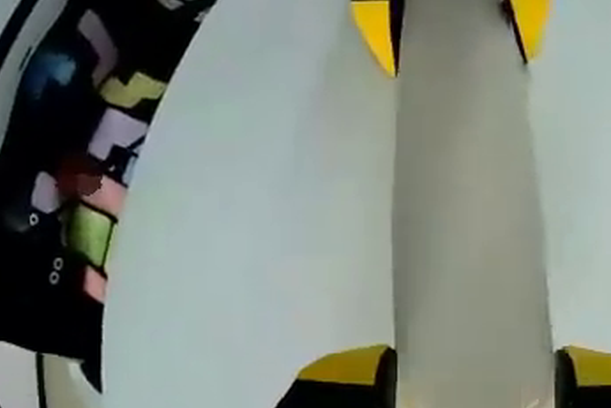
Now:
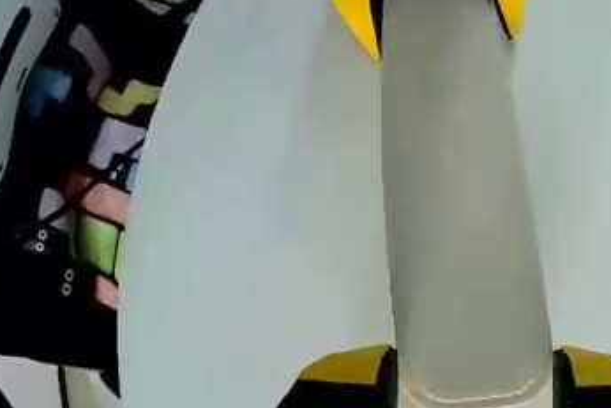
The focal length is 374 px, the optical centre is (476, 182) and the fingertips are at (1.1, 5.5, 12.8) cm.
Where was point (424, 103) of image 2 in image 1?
[445, 119]
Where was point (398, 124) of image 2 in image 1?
[417, 139]
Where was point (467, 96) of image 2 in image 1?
[488, 114]
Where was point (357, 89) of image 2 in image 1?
[370, 101]
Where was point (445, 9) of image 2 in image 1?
[464, 29]
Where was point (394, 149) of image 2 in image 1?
[411, 163]
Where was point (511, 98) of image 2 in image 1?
[526, 121]
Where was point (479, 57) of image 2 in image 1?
[496, 78]
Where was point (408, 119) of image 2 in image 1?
[428, 134]
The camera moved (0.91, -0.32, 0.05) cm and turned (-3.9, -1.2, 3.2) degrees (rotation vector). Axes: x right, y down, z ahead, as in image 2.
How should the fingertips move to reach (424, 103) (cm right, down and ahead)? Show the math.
Same point in image 1: (445, 119)
Lens distortion: small
Without the rotation = (445, 119) rotated by (3.9, 1.2, -3.2) degrees = (448, 94)
Disparity in x = 448 - 424 = 24 px
Pixels from centre = 448 - 476 = -28 px
Depth = (focal length * move right - pixels from centre * move ahead) / disparity = (374 * 0.91 - (-28) * 0.05) / 24 = (340.34 - (-1.4)) / 24 = 341.74 / 24 = 14.2 cm
Right of the camera = (x - centre x) * depth / focal length = (424 - 476) * 14.2 / 374 = -2.0 cm
Down from the camera = (y - centre y) * depth / focal length = (103 - 182) * 14.2 / 374 = -3.0 cm
Offset = (right, down, depth) - fingertips = (-2.0, -3.0, 14.2) - (1.1, 5.5, 12.8) = (-3.1, -8.5, 1.4) cm
If I closed now, would that point be between the fingertips? no
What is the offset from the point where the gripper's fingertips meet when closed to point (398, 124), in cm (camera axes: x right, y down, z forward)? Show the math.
Same point in image 1: (417, 139)
Lens distortion: too large to triangulate
Estimated depth: about 14.8 cm
Right of the camera = (x - centre x) * depth / focal length = (398 - 476) * 14.8 / 374 = -3.1 cm
Down from the camera = (y - centre y) * depth / focal length = (124 - 182) * 14.8 / 374 = -2.3 cm
Offset = (right, down, depth) - fingertips = (-3.1, -2.3, 14.8) - (1.1, 5.5, 12.8) = (-4.2, -7.8, 2.0) cm
If I closed now, would that point be between the fingertips? no
